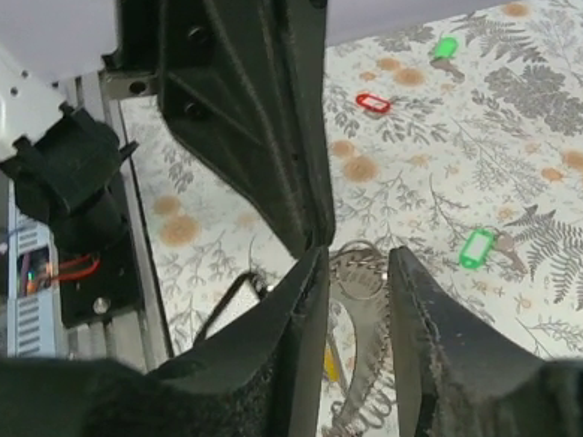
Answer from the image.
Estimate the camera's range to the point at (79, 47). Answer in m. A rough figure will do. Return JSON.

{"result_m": 0.79}

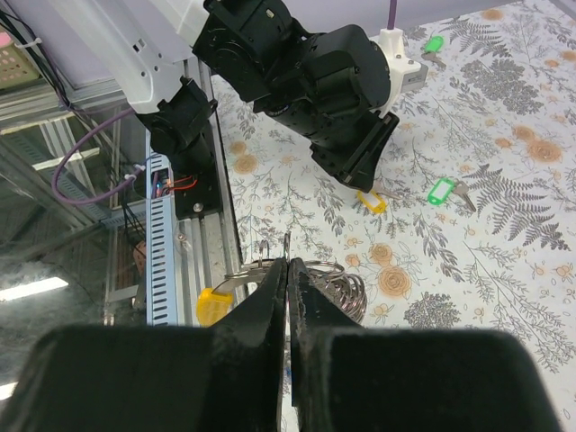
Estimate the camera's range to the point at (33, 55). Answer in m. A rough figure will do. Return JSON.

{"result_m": 0.64}

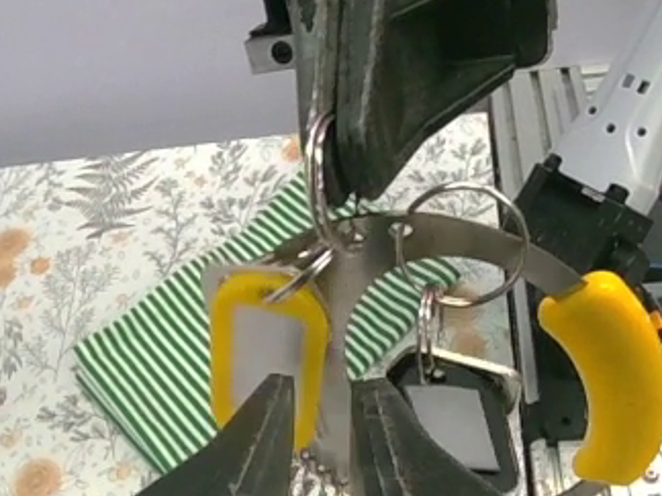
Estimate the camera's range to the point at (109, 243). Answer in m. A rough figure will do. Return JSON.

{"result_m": 0.77}

